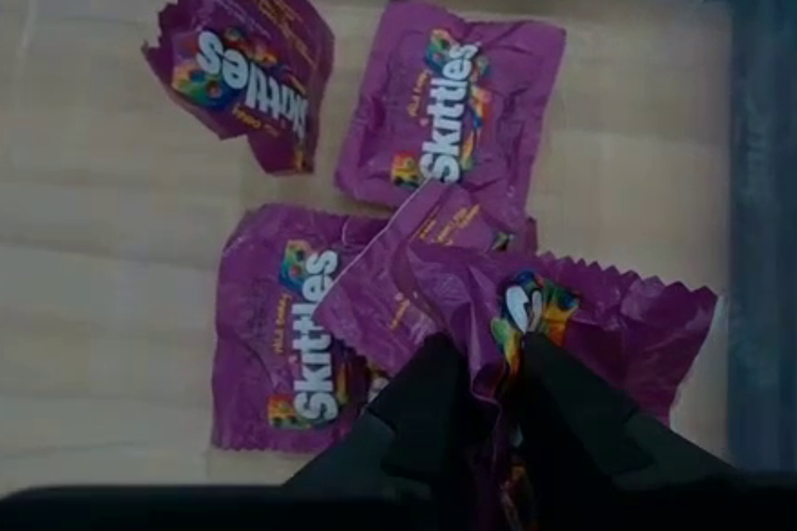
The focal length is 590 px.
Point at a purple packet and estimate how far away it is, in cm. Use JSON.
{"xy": [459, 73], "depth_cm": 22.2}
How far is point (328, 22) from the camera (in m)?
0.239
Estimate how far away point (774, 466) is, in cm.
19.4
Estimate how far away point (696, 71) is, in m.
0.233
